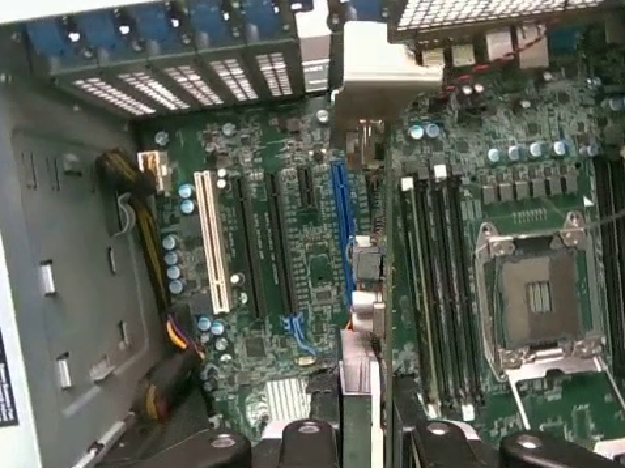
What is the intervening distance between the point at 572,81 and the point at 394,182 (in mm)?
128

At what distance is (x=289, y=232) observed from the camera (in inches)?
12.70

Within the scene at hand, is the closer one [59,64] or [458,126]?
[59,64]

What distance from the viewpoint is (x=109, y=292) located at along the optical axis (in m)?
0.262

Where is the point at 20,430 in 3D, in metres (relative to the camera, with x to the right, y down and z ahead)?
(-0.104, 0.070, 0.184)

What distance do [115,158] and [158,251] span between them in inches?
3.09

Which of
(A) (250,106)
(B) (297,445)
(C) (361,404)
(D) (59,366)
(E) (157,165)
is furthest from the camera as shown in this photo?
(A) (250,106)

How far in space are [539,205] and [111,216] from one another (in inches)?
9.95

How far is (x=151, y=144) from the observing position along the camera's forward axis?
323 millimetres

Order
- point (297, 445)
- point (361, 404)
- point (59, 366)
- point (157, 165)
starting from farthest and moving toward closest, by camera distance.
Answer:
point (157, 165) → point (59, 366) → point (361, 404) → point (297, 445)

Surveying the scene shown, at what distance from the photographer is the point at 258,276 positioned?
319mm

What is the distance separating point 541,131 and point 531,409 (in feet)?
0.584

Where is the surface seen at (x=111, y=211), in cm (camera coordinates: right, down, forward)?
(-10.7, -1.2, 27.9)

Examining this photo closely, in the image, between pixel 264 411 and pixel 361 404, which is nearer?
pixel 361 404

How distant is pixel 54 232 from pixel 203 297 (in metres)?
0.119

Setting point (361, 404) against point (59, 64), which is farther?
point (59, 64)

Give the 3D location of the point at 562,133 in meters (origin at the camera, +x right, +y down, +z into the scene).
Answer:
(0.157, -0.063, 0.316)

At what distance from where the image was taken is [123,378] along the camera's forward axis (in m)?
0.262

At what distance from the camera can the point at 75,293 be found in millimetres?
227

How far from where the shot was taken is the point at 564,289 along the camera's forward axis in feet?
1.042

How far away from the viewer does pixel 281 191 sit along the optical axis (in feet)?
1.053

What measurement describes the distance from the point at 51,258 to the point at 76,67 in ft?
0.257

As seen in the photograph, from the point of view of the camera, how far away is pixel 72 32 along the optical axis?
0.679ft
